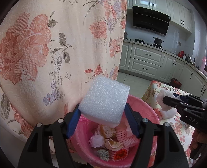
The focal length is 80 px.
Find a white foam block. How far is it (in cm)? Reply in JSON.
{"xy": [105, 102], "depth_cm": 11.1}
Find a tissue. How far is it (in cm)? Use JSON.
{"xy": [160, 98], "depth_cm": 14.4}
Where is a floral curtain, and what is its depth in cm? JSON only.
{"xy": [51, 51], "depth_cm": 10.7}
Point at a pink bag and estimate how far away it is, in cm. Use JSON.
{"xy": [146, 109], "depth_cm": 23.0}
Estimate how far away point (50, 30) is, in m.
0.085
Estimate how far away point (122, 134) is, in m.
0.264
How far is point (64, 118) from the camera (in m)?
0.080
